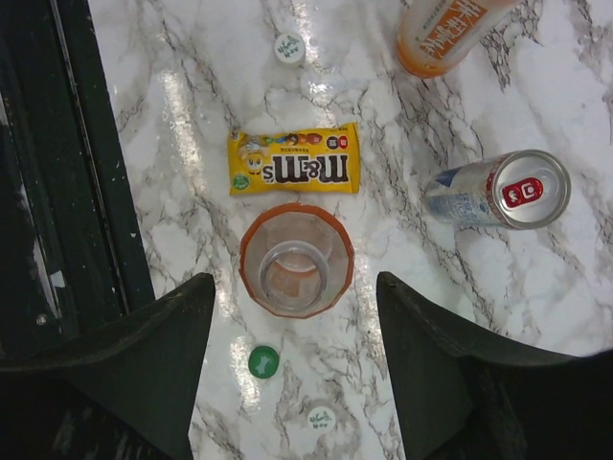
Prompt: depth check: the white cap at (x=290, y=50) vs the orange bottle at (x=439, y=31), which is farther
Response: white cap

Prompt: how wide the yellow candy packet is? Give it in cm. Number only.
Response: 5.4

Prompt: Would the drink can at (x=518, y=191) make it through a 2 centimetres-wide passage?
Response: No

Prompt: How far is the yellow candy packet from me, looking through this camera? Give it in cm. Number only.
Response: 34.6

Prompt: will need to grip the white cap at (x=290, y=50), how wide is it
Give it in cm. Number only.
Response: 2.9

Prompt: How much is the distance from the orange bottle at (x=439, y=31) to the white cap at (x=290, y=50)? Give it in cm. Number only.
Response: 13.7

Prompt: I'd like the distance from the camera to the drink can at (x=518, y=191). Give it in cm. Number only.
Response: 23.8

